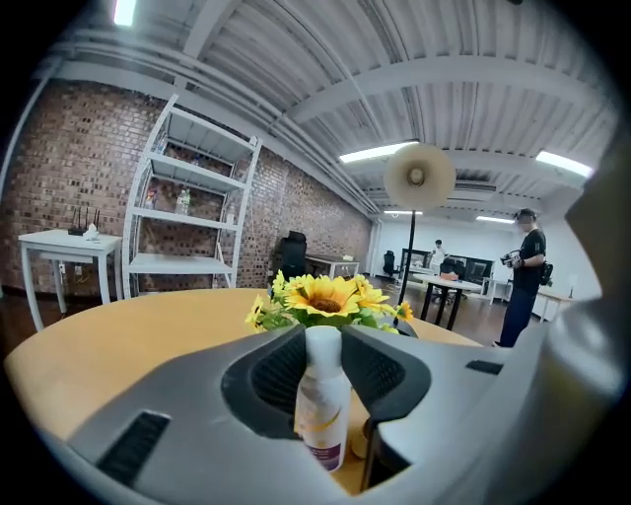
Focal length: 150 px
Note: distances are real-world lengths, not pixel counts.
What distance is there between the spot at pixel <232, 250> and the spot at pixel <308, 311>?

Roughly 2.16 meters in a straight line.

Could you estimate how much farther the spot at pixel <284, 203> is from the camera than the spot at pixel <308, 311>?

About 2.39 meters further away.

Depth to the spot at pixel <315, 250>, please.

About 3.38 meters.

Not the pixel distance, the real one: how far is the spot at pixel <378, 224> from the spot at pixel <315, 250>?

Around 3.23 meters, point to point.

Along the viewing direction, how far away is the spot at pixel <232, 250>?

Roughly 1.92 meters from the viewpoint.

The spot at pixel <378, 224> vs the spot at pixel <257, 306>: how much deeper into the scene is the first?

Roughly 5.26 meters.

